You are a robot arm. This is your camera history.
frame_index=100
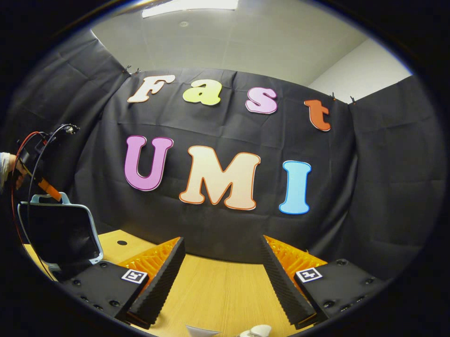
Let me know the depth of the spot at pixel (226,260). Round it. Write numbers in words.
Sixty-seven centimetres.
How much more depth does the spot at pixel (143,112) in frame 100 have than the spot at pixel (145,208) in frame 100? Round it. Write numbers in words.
Fourteen centimetres.
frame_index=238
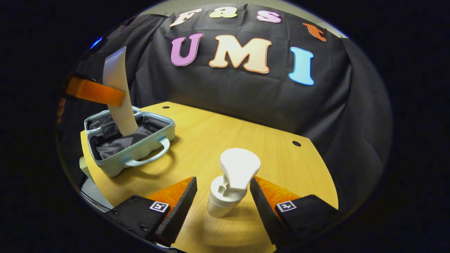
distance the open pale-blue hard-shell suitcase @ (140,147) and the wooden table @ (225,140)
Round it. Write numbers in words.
Thirty-four centimetres.
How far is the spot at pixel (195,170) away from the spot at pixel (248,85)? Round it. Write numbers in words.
Sixty-one centimetres.
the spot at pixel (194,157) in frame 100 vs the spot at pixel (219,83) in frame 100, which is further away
The spot at pixel (219,83) in frame 100.
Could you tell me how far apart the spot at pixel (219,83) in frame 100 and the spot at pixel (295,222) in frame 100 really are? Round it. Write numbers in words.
One hundred fourteen centimetres.
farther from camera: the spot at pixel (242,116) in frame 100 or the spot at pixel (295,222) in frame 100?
The spot at pixel (242,116) in frame 100.
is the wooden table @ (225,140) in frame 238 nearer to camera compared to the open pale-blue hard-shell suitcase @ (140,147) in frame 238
No.
